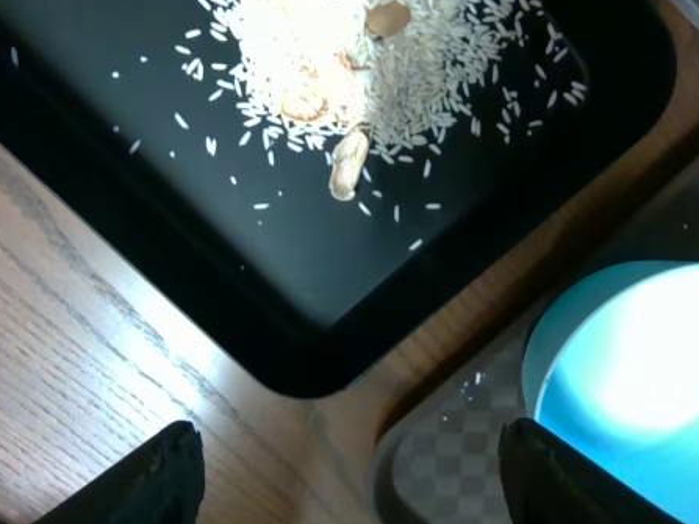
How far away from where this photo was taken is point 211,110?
0.662 ft

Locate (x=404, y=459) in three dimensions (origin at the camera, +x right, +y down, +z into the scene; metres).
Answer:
(0.027, 0.097, 0.249)

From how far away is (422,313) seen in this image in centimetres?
19.1

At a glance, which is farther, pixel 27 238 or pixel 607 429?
pixel 607 429

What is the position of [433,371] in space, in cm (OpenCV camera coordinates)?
(4.0, 5.2, 24.0)

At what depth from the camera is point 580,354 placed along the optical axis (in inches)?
9.15

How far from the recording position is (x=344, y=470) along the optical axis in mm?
253

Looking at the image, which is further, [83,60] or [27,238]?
[27,238]

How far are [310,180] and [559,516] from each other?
6.39 inches

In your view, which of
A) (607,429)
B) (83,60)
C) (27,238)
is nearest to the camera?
(83,60)

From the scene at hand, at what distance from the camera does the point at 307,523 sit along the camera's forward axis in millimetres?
261

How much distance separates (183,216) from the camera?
0.698 feet

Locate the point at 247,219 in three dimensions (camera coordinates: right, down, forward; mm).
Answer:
(-43, -18, 214)

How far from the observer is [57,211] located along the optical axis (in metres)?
0.21

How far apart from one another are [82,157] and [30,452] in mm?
150

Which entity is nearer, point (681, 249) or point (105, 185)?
point (105, 185)

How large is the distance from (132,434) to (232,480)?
0.05m

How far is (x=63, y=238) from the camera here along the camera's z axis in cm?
21.6

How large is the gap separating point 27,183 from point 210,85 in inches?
3.47

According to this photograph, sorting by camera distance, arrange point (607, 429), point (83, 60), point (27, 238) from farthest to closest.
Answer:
point (607, 429)
point (27, 238)
point (83, 60)

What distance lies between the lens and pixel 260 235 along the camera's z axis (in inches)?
8.51

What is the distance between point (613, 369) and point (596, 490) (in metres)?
0.20
